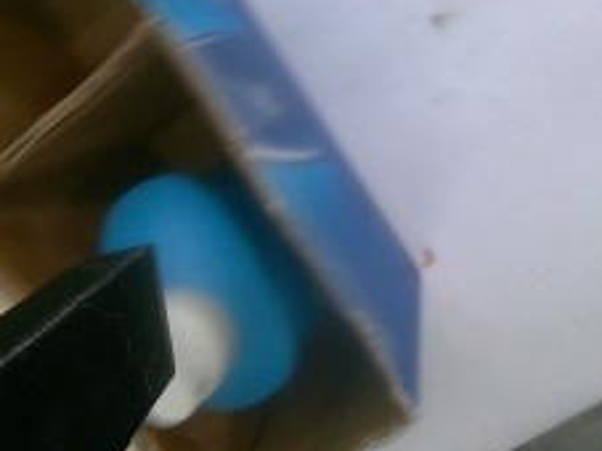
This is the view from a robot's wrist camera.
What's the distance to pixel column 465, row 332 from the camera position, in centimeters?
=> Around 35.1 cm.
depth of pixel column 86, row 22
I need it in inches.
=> I'd estimate 13.7 in.
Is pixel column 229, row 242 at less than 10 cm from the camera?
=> no
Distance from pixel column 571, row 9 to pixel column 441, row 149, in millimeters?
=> Close to 103 mm.
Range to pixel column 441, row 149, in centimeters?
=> Around 32.9 cm.
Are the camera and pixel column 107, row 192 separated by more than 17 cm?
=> yes
